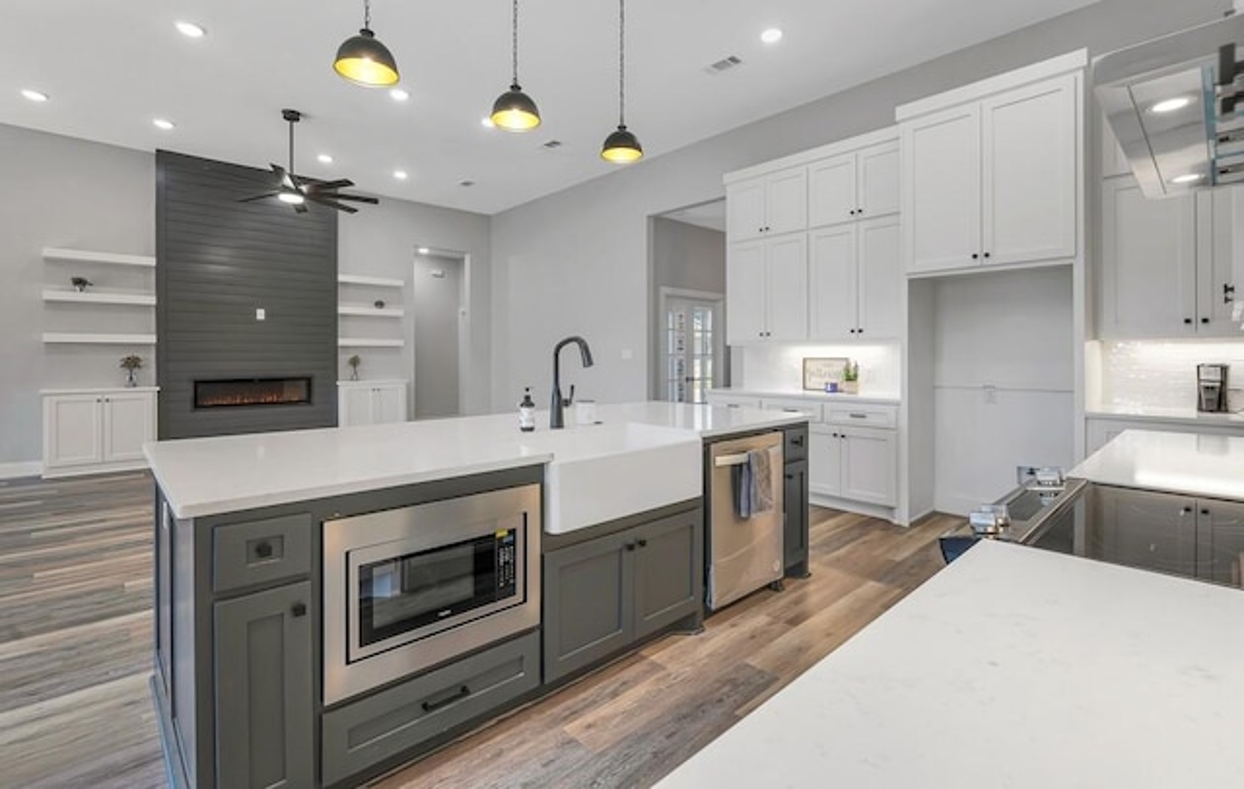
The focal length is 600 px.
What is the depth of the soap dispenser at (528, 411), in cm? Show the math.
Edge pixels: (527, 386), (527, 431)
Real size ~ 20.7 cm
Size in the image = 431 - 386 = 45 px
Depth = focal length * real size / size in the image = 600 * 20.7 / 45 = 276.0 cm
